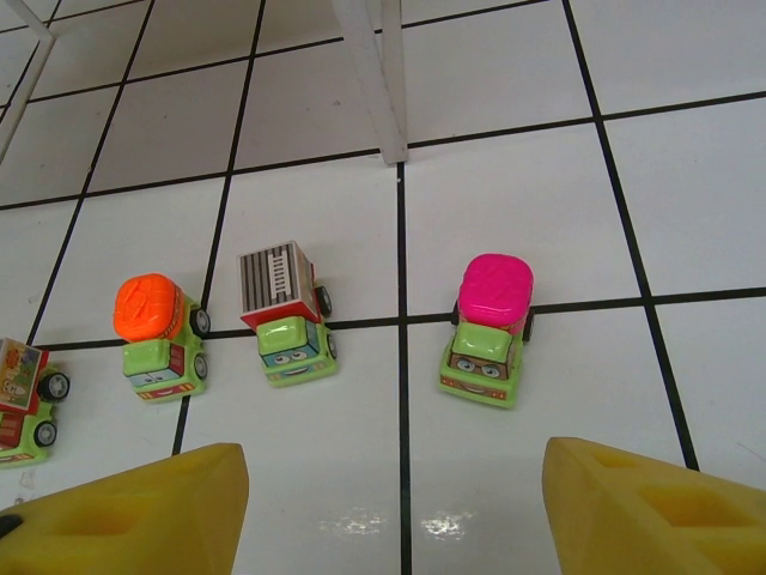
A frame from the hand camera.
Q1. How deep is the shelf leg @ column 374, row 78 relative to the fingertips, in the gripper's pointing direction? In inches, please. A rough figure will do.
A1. 6 inches

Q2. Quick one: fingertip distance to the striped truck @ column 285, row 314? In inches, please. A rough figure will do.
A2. 4 inches

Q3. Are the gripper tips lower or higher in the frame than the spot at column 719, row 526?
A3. higher

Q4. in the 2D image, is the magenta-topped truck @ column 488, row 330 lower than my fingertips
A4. no

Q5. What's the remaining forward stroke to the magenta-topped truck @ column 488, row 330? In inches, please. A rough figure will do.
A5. 3 inches

